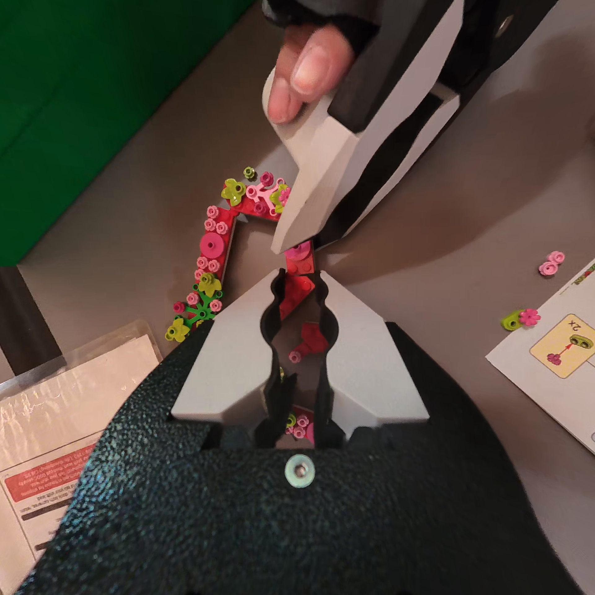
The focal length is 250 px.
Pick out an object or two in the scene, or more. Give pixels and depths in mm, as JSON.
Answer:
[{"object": "instruction sheet", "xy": [547, 370], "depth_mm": 148}, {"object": "grey table", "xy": [418, 257], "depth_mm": 157}, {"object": "lime plate", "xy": [521, 319], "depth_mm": 144}, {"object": "label", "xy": [64, 434], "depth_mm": 193}]

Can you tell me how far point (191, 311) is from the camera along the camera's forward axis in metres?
0.16

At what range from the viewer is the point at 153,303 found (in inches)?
7.15

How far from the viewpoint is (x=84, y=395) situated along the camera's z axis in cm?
18.9

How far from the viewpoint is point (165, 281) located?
18.0 cm

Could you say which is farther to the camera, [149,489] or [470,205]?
[470,205]

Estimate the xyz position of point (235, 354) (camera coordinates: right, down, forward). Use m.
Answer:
(-0.020, 0.018, 0.081)

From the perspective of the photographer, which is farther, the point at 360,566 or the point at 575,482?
the point at 575,482

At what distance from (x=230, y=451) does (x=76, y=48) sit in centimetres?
18.9

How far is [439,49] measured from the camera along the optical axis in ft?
0.25

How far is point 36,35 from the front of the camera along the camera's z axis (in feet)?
0.35

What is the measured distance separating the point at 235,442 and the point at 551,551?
6.1cm

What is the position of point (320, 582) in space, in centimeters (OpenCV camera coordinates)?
(0.3, 4.3, 3.7)

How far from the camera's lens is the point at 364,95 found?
2.97 inches

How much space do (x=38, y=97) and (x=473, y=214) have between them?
24.2 centimetres

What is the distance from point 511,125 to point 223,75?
183 mm

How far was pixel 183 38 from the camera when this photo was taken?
0.15 m
